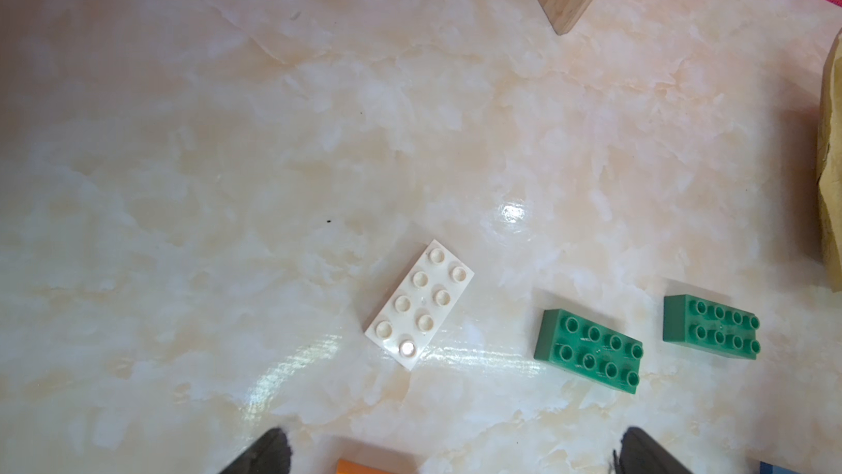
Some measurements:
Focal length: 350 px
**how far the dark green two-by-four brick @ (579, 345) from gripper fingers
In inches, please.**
5.6in away.

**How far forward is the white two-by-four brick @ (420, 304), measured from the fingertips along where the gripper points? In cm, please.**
Looks like 9.9cm.

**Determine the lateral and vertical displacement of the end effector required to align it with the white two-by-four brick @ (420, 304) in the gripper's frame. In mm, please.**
Aligning the claw with the white two-by-four brick @ (420, 304) in the tool frame takes 21mm to the left and 27mm down.

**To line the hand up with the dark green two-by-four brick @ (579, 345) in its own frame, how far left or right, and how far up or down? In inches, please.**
Move the gripper 3.0in to the right and 2.4in down.

